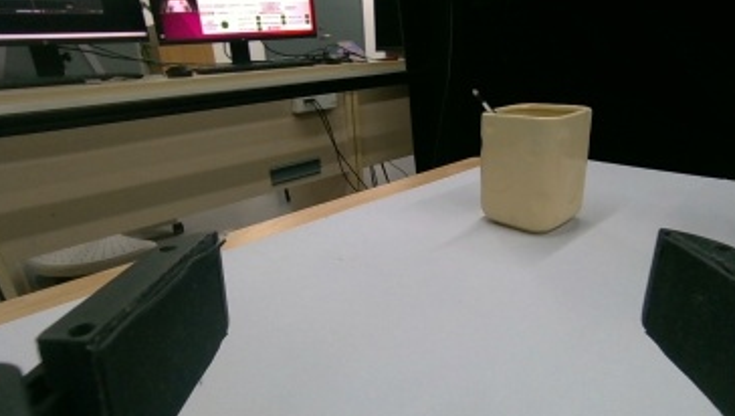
* **the surface at 97,196–the surface at 402,91 distance (feet):** 4
* **estimated depth of the surface at 427,166 (feet):** 5
* **which nearer the surface at 152,408 or the surface at 267,140:** surface at 152,408
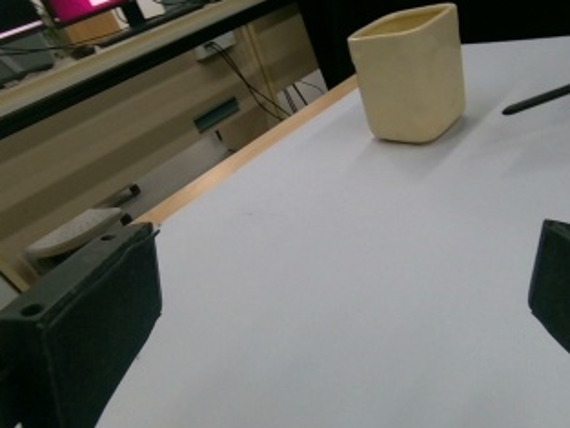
* **the surface at 244,407–the surface at 33,224 distance (feet):** 4
* **estimated depth of the surface at 51,173 (feet):** 4
* **which nearer the surface at 144,26 or the surface at 244,407:** surface at 244,407
